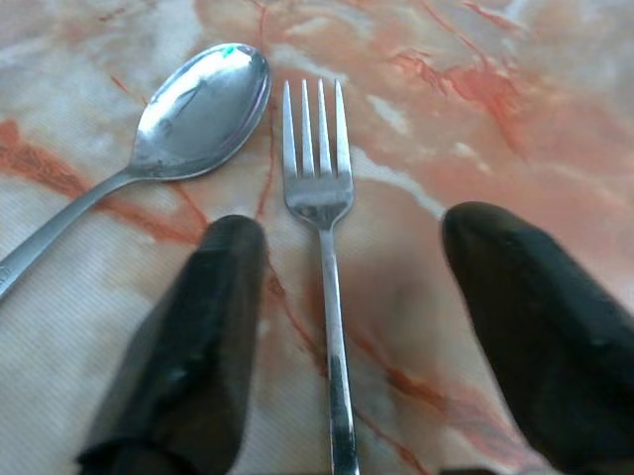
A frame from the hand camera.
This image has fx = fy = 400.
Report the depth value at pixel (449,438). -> 9.5 cm
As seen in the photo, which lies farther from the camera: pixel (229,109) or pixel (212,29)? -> pixel (212,29)
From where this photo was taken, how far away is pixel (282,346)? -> 10.5 cm
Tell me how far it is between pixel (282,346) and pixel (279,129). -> 8.1 cm
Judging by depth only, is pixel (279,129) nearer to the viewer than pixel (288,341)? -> no
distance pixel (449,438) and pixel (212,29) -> 17.8 cm
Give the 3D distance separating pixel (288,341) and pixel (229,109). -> 8.4 cm
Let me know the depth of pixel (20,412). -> 9.5 cm
